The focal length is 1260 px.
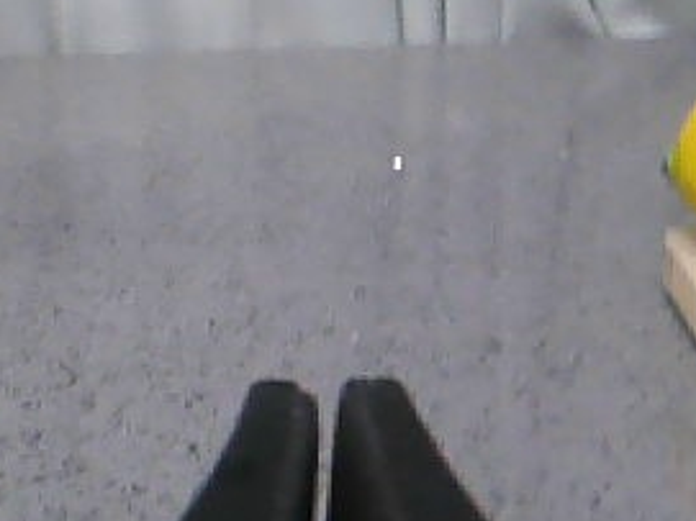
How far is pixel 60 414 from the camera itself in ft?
1.15

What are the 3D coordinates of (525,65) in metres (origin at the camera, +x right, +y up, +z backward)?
(0.094, 0.103, -0.666)

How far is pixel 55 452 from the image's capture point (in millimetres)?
334

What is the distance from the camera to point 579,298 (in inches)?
16.15

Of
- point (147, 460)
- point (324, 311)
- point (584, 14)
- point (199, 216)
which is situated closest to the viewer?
point (147, 460)

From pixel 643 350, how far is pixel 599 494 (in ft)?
0.25

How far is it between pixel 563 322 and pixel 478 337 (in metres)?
0.03

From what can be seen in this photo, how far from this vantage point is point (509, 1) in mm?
702

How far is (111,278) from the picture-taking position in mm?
431

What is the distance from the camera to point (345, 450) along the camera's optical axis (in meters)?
0.10

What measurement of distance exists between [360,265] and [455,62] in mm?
266

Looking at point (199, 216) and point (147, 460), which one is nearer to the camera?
point (147, 460)

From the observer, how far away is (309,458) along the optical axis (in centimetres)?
10.0

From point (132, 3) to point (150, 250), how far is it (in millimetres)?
298

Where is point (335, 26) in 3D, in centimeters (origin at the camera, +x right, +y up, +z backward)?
(-0.7, 13.2, -70.9)

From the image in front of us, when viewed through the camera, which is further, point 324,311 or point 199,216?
point 199,216

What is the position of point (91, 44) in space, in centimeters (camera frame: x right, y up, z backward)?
(-14.7, 12.3, -71.4)

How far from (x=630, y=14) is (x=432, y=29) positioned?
0.11 meters

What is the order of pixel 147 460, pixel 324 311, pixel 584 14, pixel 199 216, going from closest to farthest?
pixel 147 460 → pixel 324 311 → pixel 199 216 → pixel 584 14

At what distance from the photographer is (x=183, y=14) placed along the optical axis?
0.71 m

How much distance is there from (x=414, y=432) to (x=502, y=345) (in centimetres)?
28.2

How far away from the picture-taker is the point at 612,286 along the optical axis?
41.7cm
